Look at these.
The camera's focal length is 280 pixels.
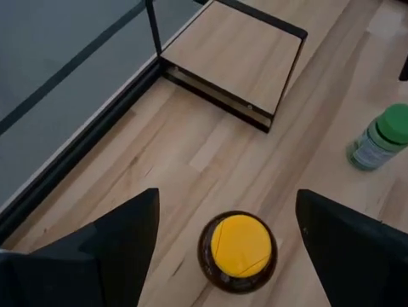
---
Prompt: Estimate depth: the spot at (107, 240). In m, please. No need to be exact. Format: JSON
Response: {"answer_m": 0.06}

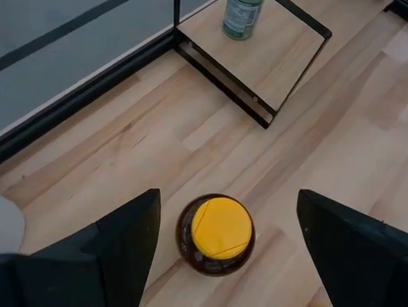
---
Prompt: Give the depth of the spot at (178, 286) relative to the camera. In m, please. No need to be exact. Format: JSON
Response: {"answer_m": 0.31}

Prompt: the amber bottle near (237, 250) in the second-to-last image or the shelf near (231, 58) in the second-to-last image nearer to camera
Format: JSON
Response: {"answer": "amber bottle"}

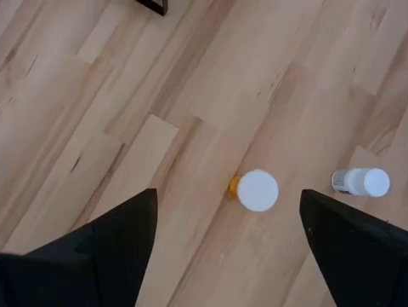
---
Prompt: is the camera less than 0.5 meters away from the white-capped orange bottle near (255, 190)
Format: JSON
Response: {"answer": true}

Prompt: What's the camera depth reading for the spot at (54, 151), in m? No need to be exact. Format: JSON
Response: {"answer_m": 0.34}

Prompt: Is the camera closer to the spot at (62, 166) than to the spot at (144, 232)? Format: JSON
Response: {"answer": false}

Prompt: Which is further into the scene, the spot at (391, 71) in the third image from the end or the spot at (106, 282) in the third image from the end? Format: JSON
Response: {"answer": "spot at (391, 71) in the third image from the end"}

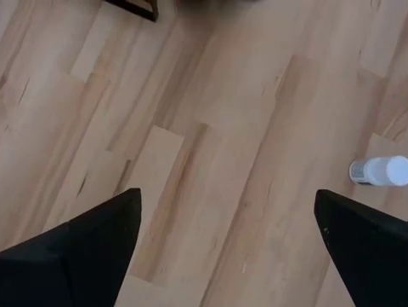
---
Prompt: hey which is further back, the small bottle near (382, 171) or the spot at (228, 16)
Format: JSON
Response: {"answer": "spot at (228, 16)"}

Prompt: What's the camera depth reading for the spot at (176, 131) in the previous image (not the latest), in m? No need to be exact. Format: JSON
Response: {"answer_m": 0.36}

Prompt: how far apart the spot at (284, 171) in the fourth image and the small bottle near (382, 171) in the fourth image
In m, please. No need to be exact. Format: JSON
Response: {"answer_m": 0.11}

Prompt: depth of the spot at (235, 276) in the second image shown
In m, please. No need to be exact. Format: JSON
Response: {"answer_m": 0.32}

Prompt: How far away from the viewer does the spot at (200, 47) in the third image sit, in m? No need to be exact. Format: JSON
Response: {"answer_m": 0.37}

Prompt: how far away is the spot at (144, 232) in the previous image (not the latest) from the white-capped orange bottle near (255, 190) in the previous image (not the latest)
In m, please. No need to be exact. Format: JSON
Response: {"answer_m": 0.22}

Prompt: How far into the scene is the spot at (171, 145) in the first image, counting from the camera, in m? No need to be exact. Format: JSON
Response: {"answer_m": 0.41}

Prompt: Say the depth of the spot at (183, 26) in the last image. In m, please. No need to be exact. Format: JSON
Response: {"answer_m": 0.36}

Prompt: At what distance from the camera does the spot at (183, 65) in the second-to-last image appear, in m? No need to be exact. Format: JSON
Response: {"answer_m": 0.37}

